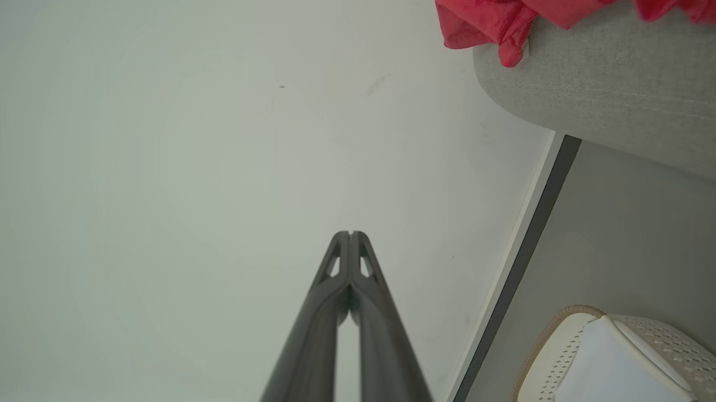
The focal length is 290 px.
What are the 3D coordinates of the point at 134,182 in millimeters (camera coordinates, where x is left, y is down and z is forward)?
(445, -38, 543)

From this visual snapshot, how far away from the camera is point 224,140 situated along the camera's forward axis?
0.530 meters

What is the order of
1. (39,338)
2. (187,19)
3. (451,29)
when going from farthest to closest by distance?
(39,338) > (187,19) > (451,29)

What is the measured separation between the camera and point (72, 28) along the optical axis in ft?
1.440

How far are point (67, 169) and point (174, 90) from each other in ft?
0.911

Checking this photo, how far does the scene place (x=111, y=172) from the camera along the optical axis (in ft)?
1.745

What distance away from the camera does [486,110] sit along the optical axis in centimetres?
54.5

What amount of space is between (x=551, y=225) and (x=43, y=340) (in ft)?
4.348

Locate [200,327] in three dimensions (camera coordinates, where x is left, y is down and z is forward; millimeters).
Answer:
(415, 330, 696)

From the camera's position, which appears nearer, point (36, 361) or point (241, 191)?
point (241, 191)

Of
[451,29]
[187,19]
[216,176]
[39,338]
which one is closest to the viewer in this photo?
[451,29]

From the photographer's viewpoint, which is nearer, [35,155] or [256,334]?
[35,155]

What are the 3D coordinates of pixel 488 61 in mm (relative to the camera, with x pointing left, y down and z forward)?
(-148, -160, 335)

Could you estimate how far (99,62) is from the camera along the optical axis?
0.462m

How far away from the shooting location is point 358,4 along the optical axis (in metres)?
0.468

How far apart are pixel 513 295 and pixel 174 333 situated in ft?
2.936

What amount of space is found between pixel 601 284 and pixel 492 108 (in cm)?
38.0

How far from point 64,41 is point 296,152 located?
0.416 metres

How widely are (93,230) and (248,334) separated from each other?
42.6cm

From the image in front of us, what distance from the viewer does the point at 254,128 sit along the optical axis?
1.728 feet

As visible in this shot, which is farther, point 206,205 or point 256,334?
point 256,334

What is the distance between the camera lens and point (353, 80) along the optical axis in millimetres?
510

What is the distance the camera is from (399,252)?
65.0 cm
